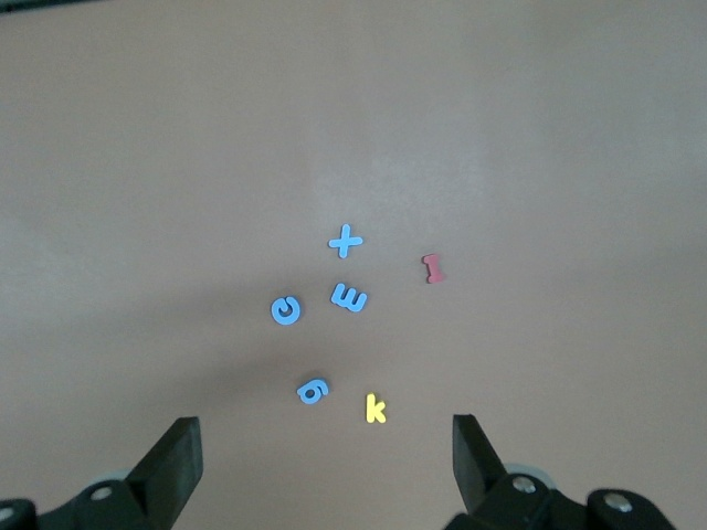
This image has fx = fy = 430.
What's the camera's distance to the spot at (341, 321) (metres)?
0.490 metres.

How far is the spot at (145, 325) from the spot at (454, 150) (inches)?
15.7 inches.

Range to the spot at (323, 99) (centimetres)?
47.0 centimetres.

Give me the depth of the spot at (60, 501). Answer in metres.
0.483 metres.

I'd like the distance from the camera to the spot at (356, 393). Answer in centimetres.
49.7 centimetres.

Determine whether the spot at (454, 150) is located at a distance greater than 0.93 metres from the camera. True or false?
False.

